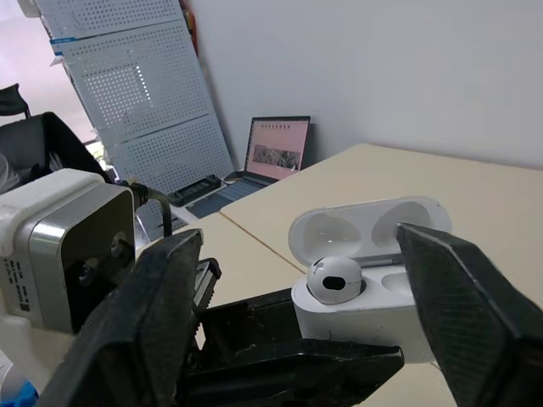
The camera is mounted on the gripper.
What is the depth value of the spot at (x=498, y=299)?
61 mm
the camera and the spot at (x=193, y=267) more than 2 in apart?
Yes
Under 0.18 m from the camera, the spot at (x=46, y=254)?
Yes
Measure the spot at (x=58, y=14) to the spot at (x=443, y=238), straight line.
1300 mm
